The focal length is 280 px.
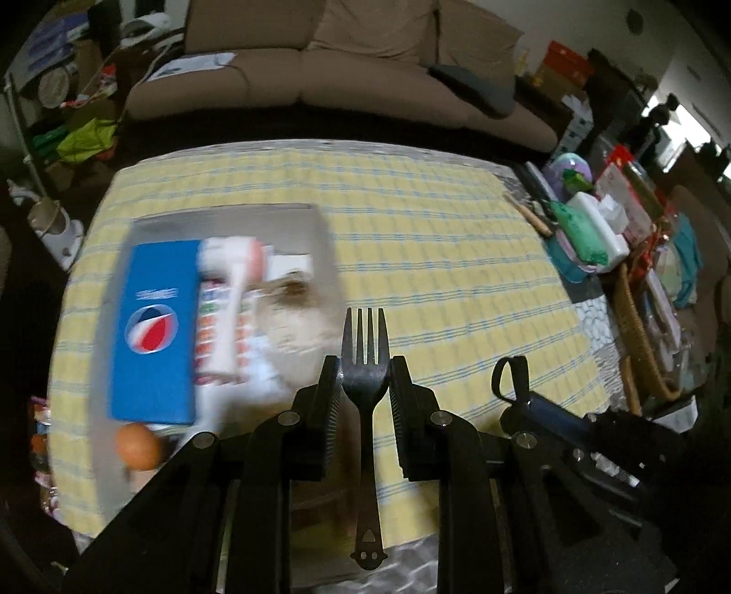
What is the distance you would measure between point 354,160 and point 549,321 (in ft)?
1.294

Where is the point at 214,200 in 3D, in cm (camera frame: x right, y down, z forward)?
(-19.7, -12.6, 32.3)

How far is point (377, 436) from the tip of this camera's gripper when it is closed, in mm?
134

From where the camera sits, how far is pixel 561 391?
0.292 m

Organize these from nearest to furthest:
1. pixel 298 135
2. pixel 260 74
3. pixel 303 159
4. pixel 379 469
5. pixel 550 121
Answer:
1. pixel 379 469
2. pixel 303 159
3. pixel 260 74
4. pixel 298 135
5. pixel 550 121

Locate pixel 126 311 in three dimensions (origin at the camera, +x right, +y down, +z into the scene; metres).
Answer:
(-0.196, 0.014, 0.173)

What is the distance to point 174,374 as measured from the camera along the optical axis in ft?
0.538

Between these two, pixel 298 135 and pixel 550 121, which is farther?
pixel 550 121

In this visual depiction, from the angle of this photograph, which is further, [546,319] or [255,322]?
[546,319]

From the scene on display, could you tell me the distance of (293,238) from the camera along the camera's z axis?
11.05 inches

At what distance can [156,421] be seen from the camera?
14.4 centimetres

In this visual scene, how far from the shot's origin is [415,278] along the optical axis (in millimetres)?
329

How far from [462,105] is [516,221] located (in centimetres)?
71.4

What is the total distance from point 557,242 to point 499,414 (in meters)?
0.341

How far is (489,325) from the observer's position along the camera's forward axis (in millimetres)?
319

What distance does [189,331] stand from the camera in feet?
0.604

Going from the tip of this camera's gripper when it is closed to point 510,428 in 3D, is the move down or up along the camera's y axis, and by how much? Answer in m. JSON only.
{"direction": "down", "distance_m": 0.036}

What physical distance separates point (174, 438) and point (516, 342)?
37.4 cm

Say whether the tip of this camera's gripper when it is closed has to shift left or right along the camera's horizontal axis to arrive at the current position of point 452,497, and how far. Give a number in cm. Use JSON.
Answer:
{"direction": "right", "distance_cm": 2.0}

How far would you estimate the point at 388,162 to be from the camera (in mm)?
441

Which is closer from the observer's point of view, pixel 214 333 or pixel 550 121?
pixel 214 333

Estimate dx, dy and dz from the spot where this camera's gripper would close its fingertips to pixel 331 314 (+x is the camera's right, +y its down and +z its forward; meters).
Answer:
(-0.027, -0.018, 0.103)

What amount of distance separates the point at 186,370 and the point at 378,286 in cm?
21.3

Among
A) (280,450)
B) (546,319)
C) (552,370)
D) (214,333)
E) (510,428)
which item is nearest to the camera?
(280,450)

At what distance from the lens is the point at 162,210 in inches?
11.71

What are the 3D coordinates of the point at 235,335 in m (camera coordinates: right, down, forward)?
(-0.098, 0.031, 0.200)

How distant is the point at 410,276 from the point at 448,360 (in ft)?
0.351
